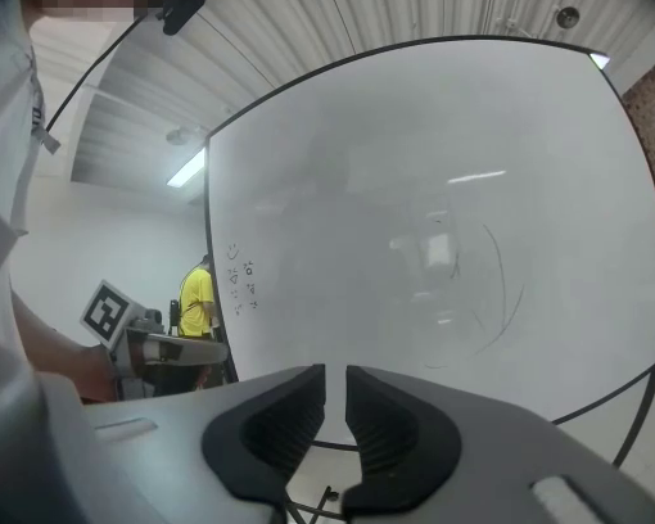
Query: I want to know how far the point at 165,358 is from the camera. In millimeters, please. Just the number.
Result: 170
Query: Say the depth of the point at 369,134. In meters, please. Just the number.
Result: 0.324
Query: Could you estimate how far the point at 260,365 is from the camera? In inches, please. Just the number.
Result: 16.6
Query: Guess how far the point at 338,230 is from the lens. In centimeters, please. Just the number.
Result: 34.7
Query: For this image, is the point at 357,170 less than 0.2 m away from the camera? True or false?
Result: False
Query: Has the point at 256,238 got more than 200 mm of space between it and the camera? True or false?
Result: True
